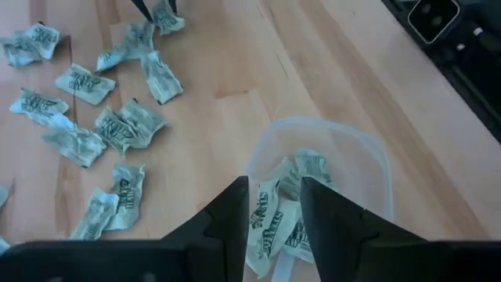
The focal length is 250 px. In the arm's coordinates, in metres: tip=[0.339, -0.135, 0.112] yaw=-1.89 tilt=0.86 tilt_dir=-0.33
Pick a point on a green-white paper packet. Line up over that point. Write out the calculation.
Green-white paper packet: pixel (127, 173)
Spot straight below the gripper: (266, 225)
Gap right in the image ≈ -0.113 m
Gap up in the image ≈ 0.044 m
Image right, in the arm's axes = (cos(yaw), sin(yaw)) = (cos(-1.89), sin(-1.89)) = (-0.314, -0.949)
Image up, in the arm's axes = (-sin(yaw), cos(yaw)) = (0.949, -0.314)
Move = gap right × image right + gap up × image up = -0.113 × (-0.314, -0.949) + 0.044 × (0.949, -0.314) = (0.077, 0.093) m
New position = tip + move = (0.339, -0.135) + (0.077, 0.093) = (0.416, -0.042) m
Length of the move = √(0.077² + 0.093²) = 0.121 m
Lined up to begin with (within 0.02 m)? 0.121 ≥ 0.02, so no
